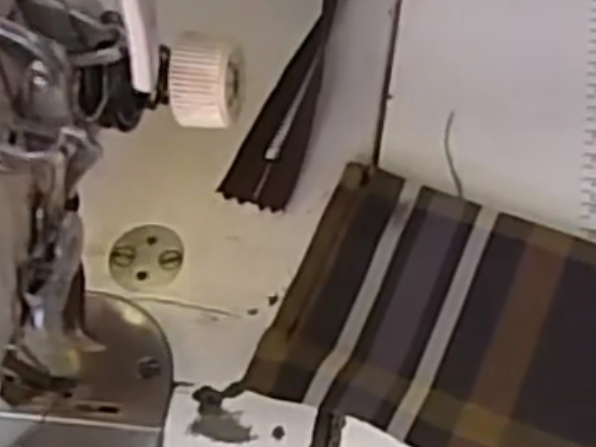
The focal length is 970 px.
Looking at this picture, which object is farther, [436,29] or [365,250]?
[436,29]

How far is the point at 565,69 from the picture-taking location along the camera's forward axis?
35.2 centimetres

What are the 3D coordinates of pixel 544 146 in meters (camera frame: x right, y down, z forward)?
(0.087, -0.027, 0.335)

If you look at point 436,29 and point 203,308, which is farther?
point 436,29

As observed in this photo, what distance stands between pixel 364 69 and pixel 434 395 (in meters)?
0.13

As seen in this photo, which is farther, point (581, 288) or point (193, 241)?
point (193, 241)

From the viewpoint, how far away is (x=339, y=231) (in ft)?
1.07

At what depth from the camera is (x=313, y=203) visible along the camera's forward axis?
0.34 meters

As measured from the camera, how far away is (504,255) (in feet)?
1.02

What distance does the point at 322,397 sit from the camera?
289mm

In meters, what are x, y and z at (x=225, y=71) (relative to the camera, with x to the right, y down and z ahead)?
(-0.015, -0.032, 0.205)

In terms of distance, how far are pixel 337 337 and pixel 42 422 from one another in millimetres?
96

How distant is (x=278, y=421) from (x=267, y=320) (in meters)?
0.04

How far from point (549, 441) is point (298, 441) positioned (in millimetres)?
77

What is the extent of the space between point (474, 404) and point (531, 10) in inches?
6.34

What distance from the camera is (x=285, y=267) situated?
1.071ft

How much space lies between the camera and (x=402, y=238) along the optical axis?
0.32 metres

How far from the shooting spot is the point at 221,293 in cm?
32.6

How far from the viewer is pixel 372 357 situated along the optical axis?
30.7cm

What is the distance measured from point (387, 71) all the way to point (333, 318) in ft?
0.33

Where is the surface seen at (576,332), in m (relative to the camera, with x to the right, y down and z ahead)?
(0.089, 0.034, 0.299)
